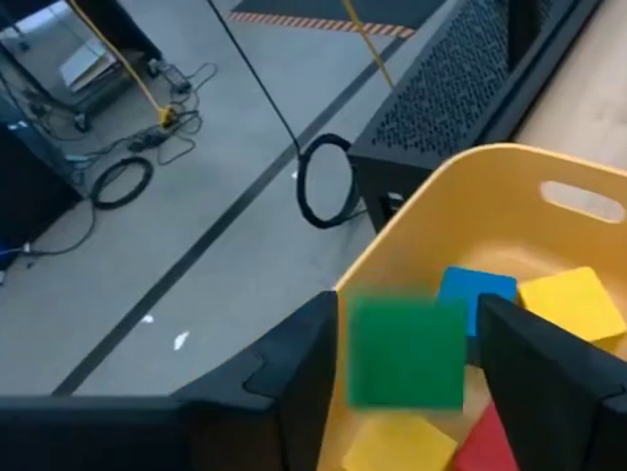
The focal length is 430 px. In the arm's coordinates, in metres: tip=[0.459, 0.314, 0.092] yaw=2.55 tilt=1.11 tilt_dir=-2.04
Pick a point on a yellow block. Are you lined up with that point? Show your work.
Yellow block: at (574, 304)
Where the gripper would land if lowered vertically: (442, 409)
Gap right in the image ~ 0.053 m
Gap up in the image ~ 0.028 m
Image right, in the arm's axes = (cos(yaw), sin(yaw)) = (cos(2.55), sin(2.55)) = (-0.830, 0.558)
Image up, in the arm's axes = (-sin(yaw), cos(yaw)) = (-0.558, -0.830)
Move = gap right * image right + gap up * image up = 0.053 * (-0.830, 0.558) + 0.028 * (-0.558, -0.830) = (-0.060, 0.006) m
New position = tip + move = (0.459, 0.314) + (-0.060, 0.006) = (0.399, 0.320) m
Distance to move = sqrt((-0.060)**2 + 0.006**2) = 0.060 m
Lined up (within 0.02 m)? 0.060 >= 0.02, so no
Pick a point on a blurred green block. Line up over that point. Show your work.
Blurred green block: at (405, 351)
Where the gripper would land if lowered vertically: (442, 409)
Gap right in the image ~ -0.001 m
Gap up in the image ~ -0.014 m (measured parallel to the ground, though from here the point appears above the landing spot)
Image right, in the arm's axes = (cos(yaw), sin(yaw)) = (cos(2.55), sin(2.55)) = (-0.830, 0.558)
Image up, in the arm's axes = (-sin(yaw), cos(yaw)) = (-0.558, -0.830)
Move = gap right * image right + gap up * image up = -0.001 * (-0.830, 0.558) + (-0.014) * (-0.558, -0.830) = (0.009, 0.011) m
New position = tip + move = (0.459, 0.314) + (0.009, 0.011) = (0.468, 0.325) m
Distance to move = sqrt(0.009**2 + 0.011**2) = 0.014 m
Lined up before moving (within 0.02 m)? 0.014 < 0.02, so yes
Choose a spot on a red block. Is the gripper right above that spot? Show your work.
Red block: at (487, 443)
Where the gripper would land if lowered vertically: (442, 409)
Gap right in the image ~ 0.014 m
Gap up in the image ~ -0.016 m
Image right, in the arm's axes = (cos(yaw), sin(yaw)) = (cos(2.55), sin(2.55)) = (-0.830, 0.558)
Image up, in the arm's axes = (-sin(yaw), cos(yaw)) = (-0.558, -0.830)
Move = gap right * image right + gap up * image up = 0.014 * (-0.830, 0.558) + (-0.016) * (-0.558, -0.830) = (-0.003, 0.021) m
New position = tip + move = (0.459, 0.314) + (-0.003, 0.021) = (0.456, 0.335) m
Distance to move = sqrt((-0.003)**2 + 0.021**2) = 0.021 m
Lined up (within 0.02 m)? 0.021 >= 0.02, so no
